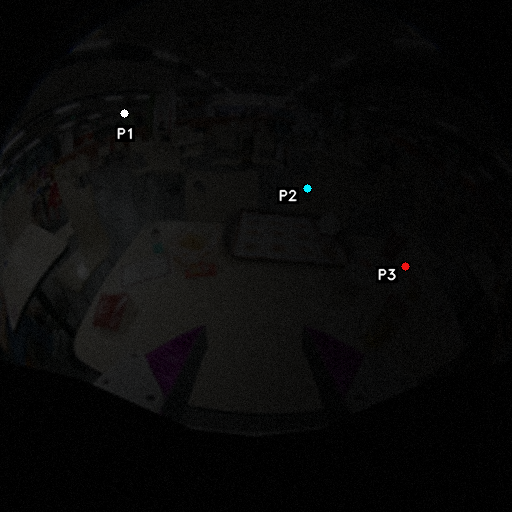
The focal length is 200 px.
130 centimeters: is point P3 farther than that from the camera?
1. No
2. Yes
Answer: 1
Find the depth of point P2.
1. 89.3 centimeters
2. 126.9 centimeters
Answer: 1
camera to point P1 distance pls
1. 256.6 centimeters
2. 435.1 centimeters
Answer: 2
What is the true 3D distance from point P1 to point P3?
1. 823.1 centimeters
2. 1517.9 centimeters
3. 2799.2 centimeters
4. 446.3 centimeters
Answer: 1
